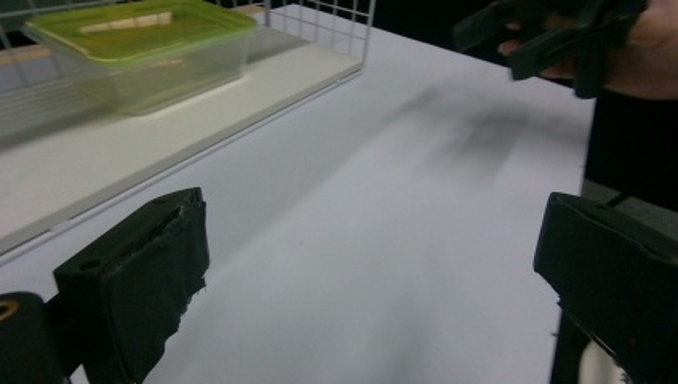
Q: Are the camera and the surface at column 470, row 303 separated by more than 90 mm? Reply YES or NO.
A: YES
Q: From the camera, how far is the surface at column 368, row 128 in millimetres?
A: 322
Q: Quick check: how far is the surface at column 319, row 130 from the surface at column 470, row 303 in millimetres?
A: 189
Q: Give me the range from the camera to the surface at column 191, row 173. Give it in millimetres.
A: 245
